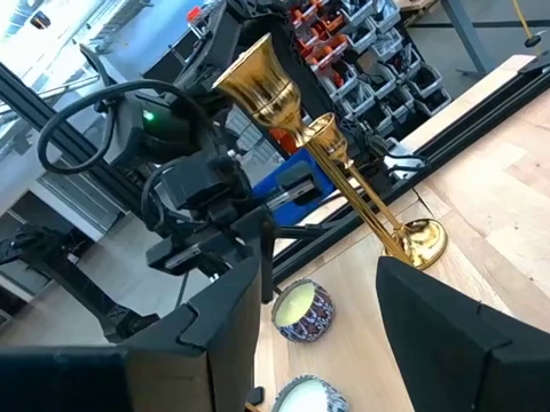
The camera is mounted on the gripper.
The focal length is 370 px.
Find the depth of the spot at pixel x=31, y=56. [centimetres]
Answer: approx. 392.7 cm
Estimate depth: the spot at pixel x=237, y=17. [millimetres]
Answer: approx. 532 mm
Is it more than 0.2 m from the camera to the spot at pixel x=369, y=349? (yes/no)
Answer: yes
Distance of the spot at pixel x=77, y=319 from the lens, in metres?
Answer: approx. 4.555 m
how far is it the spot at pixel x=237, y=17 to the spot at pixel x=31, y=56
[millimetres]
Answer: approx. 4428 mm
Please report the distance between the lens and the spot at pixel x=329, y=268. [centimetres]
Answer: approx. 43.2 cm
